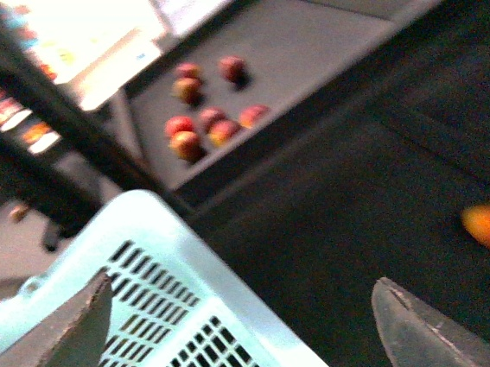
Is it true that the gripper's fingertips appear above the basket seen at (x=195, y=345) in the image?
Yes.

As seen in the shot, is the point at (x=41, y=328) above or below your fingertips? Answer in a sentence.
In the shot, the point at (x=41, y=328) is below the fingertips.

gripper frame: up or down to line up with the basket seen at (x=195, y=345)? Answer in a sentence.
It's down.

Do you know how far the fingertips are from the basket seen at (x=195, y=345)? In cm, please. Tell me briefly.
34.7 cm, roughly.

